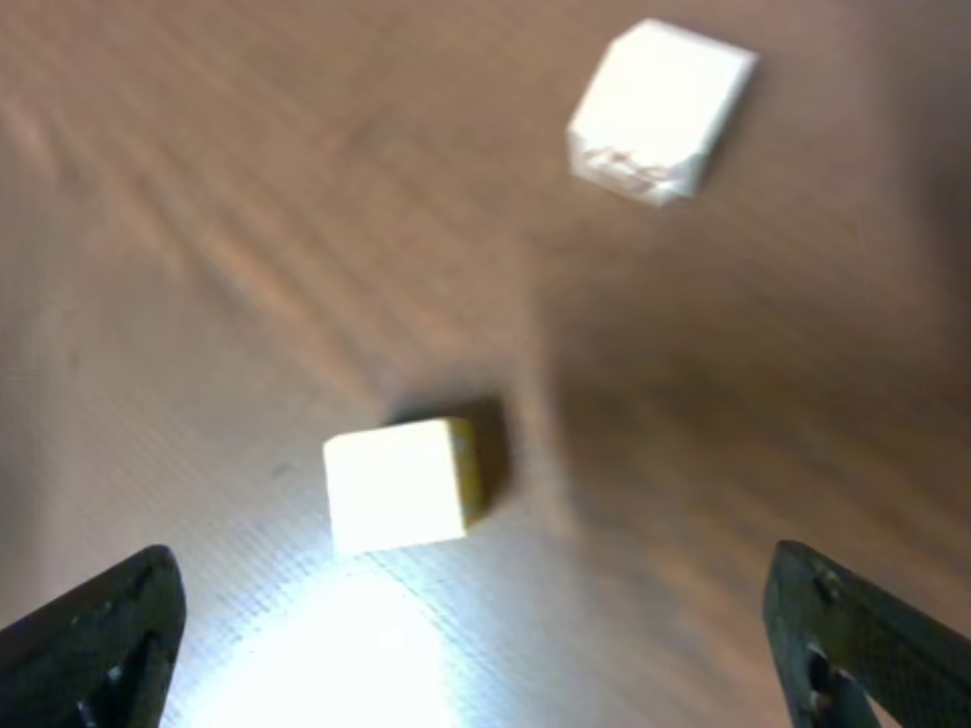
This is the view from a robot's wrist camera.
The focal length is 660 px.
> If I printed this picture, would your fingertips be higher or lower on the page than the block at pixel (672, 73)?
lower
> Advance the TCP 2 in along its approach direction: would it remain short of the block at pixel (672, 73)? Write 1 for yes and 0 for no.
1
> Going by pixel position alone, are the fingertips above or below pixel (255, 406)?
below
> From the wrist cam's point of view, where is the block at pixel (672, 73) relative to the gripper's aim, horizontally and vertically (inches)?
right 2.1 and up 2.7
